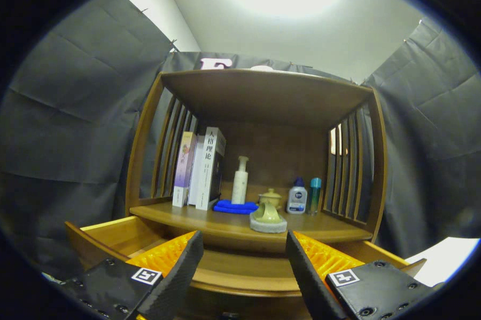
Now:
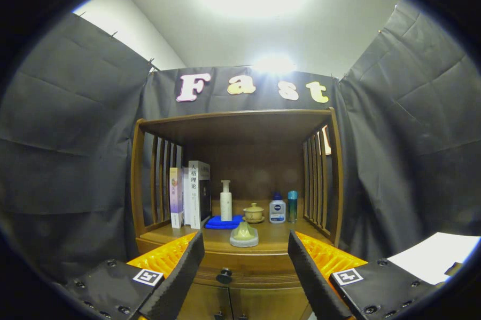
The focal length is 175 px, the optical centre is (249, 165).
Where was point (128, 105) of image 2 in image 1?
[143, 79]
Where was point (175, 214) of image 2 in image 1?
[179, 188]
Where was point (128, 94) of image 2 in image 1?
[145, 68]
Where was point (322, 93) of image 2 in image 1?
hidden
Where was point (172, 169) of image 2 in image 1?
[186, 134]
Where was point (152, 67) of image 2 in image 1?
[173, 48]
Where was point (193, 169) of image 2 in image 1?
[210, 136]
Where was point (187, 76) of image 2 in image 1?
[208, 59]
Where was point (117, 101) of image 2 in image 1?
[133, 72]
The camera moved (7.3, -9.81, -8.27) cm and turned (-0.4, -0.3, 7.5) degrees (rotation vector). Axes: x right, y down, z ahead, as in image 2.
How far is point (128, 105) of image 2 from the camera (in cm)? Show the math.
Match in image 1: (143, 79)
Lens distortion: too large to triangulate
Depth ≈ 104.7 cm
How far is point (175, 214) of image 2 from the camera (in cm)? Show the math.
Match in image 1: (179, 188)
Lens distortion: too large to triangulate
Depth ≈ 54.1 cm
